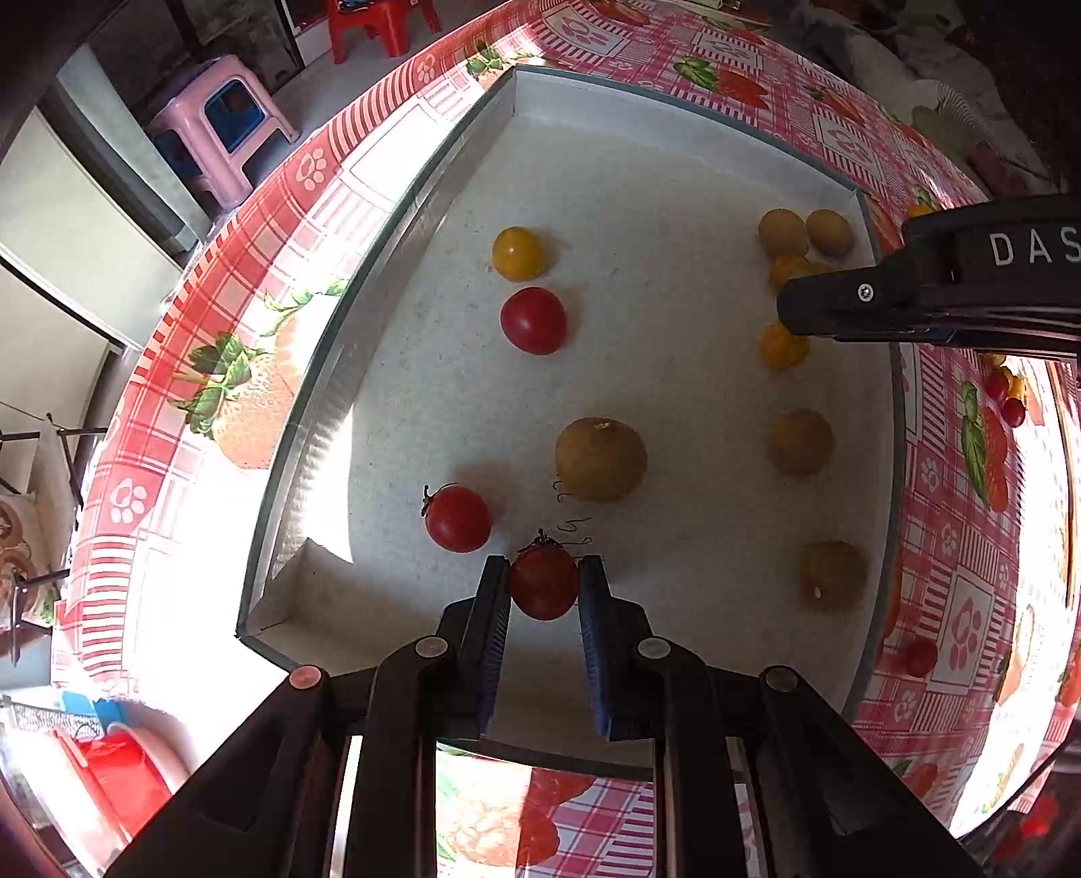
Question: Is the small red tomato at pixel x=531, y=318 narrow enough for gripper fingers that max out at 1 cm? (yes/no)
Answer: No

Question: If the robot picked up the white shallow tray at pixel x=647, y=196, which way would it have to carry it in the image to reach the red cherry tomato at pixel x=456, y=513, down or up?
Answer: Down

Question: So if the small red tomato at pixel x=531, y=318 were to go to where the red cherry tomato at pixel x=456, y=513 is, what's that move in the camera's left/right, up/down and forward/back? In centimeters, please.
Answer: Left 2.2 cm / down 6.3 cm / back 1.1 cm

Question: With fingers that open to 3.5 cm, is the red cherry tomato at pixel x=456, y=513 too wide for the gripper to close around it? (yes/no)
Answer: No

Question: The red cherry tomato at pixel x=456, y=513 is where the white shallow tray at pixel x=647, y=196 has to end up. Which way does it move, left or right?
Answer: Left

